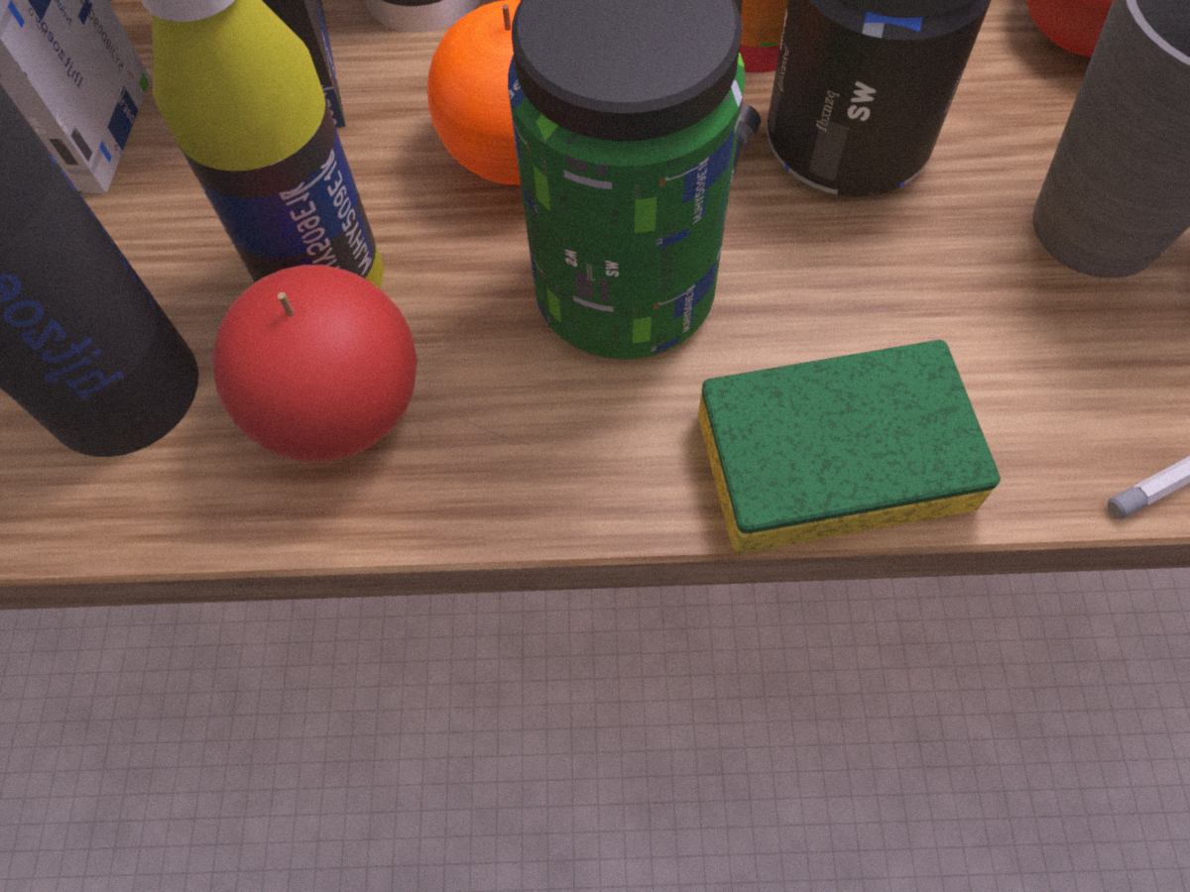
In the depth comparison of the jar located at <626, 163> and the sponge located at <844, 445>, the closer one is the jar.
Checking pixel <755, 885> against pixel <782, 0>, the farther from the camera turns out to be pixel <755, 885>.
Of pixel <869, 371> and pixel <576, 761>, the one with the larger depth is pixel <576, 761>.
The distance of pixel <576, 761> from pixel <869, 371> is about 67 centimetres.
